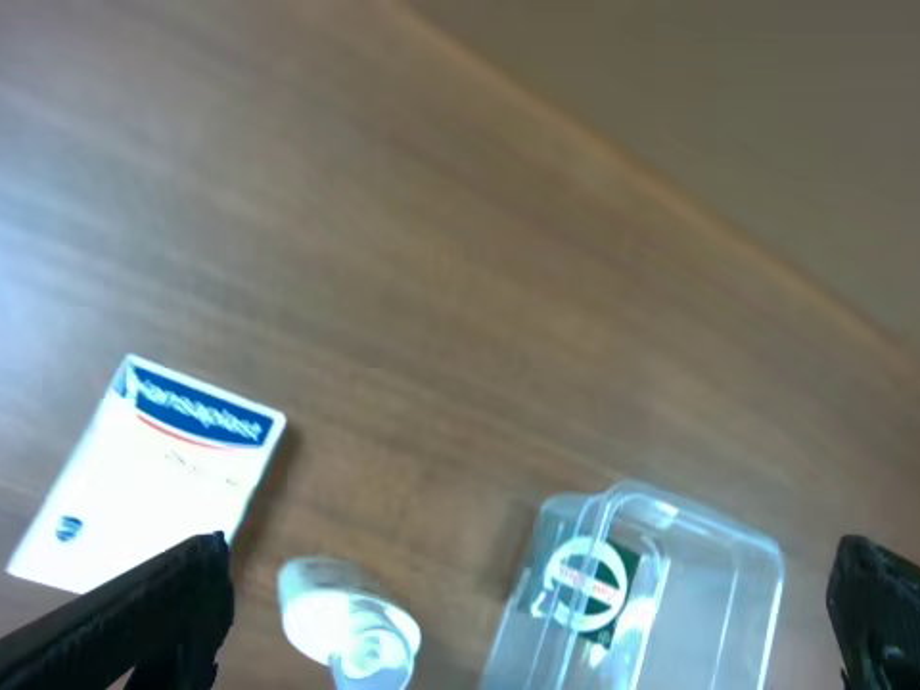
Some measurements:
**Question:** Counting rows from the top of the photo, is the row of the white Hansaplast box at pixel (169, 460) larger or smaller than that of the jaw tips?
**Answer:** Smaller

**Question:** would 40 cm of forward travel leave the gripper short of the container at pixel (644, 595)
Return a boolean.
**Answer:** False

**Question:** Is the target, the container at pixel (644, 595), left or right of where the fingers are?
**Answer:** right

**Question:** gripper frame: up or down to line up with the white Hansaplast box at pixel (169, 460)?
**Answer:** down

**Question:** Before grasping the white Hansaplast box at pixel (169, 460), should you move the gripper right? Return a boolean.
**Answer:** False

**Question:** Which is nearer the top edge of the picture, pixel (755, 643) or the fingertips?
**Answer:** The fingertips

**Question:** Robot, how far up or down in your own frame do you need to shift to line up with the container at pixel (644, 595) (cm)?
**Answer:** down: 26.9

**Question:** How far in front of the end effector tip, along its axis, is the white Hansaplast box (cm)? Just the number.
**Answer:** 17.7

